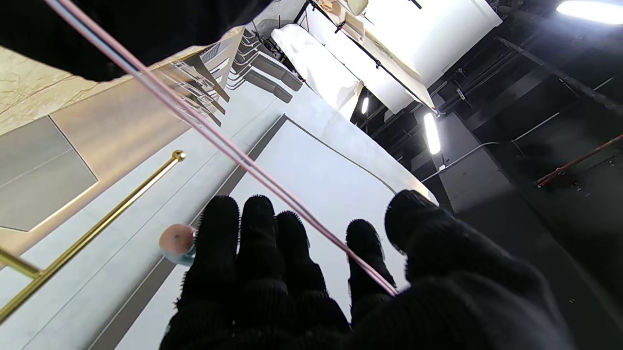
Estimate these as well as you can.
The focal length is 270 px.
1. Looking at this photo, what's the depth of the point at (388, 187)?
Approximately 1.216m
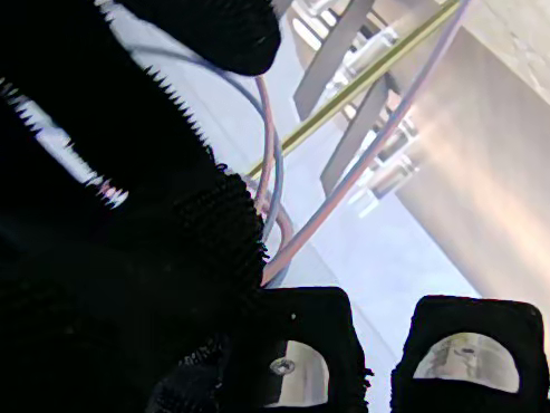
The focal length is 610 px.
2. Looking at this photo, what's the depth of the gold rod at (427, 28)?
Approximately 0.185m
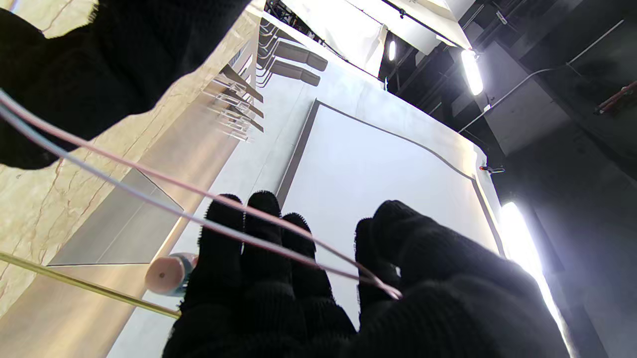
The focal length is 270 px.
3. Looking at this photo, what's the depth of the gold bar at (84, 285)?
Approximately 0.176m
